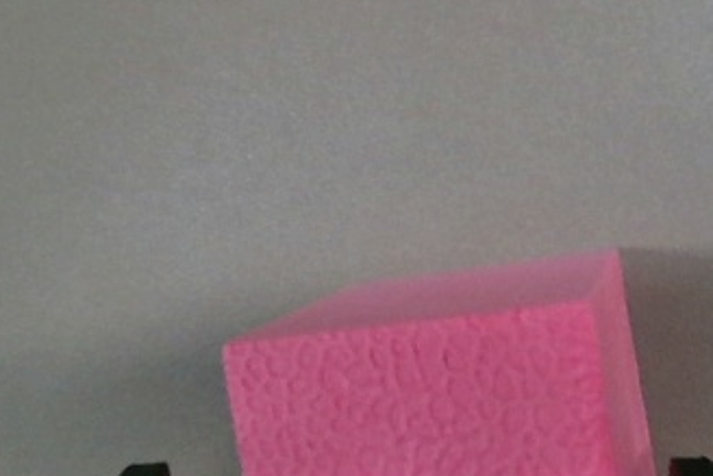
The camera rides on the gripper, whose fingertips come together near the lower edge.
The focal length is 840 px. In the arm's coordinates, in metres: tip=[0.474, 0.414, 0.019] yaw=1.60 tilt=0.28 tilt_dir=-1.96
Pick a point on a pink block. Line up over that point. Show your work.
Pink block: at (446, 453)
Going straight down, the gripper lands at: (423, 470)
Offset right in the picture: about 0.016 m
Offset up in the picture: about 0.018 m
Picture right, in the arm's axes = (cos(yaw), sin(yaw)) = (cos(1.60), sin(1.60)) = (-0.029, 1.000)
Picture up, in the arm's axes = (-sin(yaw), cos(yaw)) = (-1.000, -0.029)
Move = offset right * picture right + offset up * picture up = 0.016 * (-0.029, 1.000) + 0.018 * (-1.000, -0.029) = (-0.018, 0.015) m
Target = tip + move = (0.474, 0.414) + (-0.018, 0.015) = (0.456, 0.429) m
Length of the move = sqrt((-0.018)^2 + 0.015^2) = 0.023 m
Lined up before moving (within 0.02 m)? 0.023 >= 0.02, so no
